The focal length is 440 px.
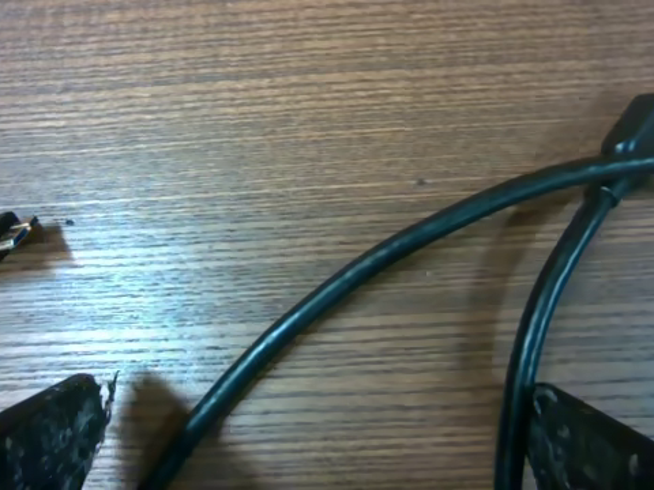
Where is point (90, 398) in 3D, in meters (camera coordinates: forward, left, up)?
(0.090, 0.049, -0.032)

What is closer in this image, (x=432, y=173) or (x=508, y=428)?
(x=508, y=428)

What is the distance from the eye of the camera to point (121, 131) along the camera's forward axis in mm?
128

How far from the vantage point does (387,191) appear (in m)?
0.120

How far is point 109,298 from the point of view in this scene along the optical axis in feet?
0.380

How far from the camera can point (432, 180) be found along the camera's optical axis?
12.0 cm

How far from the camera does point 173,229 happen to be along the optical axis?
0.120m

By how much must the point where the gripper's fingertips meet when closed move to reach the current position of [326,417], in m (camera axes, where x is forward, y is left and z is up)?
(0.011, -0.003, -0.008)

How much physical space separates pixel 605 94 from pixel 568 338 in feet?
0.228

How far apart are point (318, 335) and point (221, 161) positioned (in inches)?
2.18

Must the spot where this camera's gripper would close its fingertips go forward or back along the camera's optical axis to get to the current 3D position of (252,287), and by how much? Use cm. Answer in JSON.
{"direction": "forward", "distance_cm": 2.0}

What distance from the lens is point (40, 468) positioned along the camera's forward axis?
0.248ft

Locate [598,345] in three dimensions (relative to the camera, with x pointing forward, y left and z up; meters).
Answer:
(0.108, -0.066, -0.024)

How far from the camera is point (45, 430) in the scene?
0.246 feet

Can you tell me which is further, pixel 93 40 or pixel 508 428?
pixel 93 40

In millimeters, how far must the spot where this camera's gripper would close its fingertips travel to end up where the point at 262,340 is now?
20

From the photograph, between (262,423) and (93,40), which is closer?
(262,423)

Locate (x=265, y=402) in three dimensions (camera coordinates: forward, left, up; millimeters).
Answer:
(108, 15, -39)

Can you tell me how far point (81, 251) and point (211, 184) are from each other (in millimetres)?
40

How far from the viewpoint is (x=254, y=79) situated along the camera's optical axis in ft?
0.426

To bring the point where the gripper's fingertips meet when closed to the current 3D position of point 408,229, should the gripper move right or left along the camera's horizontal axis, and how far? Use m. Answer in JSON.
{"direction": "right", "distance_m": 0.023}

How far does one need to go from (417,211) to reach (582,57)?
0.221 feet

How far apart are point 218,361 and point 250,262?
0.087 feet

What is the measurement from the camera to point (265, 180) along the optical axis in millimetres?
122

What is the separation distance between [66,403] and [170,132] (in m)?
0.078
